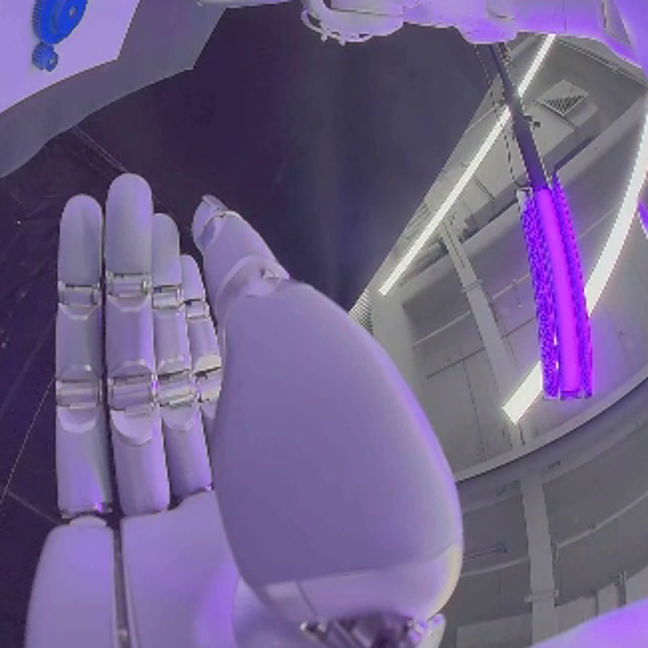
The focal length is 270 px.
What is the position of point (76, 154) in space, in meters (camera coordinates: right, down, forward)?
(-0.791, -0.473, 0.575)

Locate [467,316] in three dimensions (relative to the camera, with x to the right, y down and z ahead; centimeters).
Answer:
(153.3, -6.7, 272.6)

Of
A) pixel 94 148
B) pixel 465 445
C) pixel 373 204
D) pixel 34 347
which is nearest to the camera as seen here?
pixel 34 347

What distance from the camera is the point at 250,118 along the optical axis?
2.961 feet

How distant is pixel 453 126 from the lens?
1213 mm

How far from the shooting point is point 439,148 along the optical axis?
49.19 inches

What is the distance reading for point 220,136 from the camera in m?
0.891

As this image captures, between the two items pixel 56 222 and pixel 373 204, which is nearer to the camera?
pixel 56 222

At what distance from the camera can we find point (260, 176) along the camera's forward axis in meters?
1.038

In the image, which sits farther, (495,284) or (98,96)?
(495,284)

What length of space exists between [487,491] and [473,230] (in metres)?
2.506

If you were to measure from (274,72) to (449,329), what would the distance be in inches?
102.03

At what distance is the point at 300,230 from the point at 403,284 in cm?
236.5

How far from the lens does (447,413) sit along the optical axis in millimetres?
2536

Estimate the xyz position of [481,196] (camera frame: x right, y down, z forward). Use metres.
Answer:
(2.171, -1.331, 3.259)

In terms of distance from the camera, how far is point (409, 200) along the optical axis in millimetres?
1342

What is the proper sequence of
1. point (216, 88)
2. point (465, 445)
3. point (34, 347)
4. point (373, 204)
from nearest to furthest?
1. point (34, 347)
2. point (216, 88)
3. point (373, 204)
4. point (465, 445)

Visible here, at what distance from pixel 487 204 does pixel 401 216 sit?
104.79 inches

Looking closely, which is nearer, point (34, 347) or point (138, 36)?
point (138, 36)

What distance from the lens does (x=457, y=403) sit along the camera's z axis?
8.259 ft

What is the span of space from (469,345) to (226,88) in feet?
8.938

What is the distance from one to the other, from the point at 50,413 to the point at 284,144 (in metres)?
1.100

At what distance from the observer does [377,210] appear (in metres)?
1.311
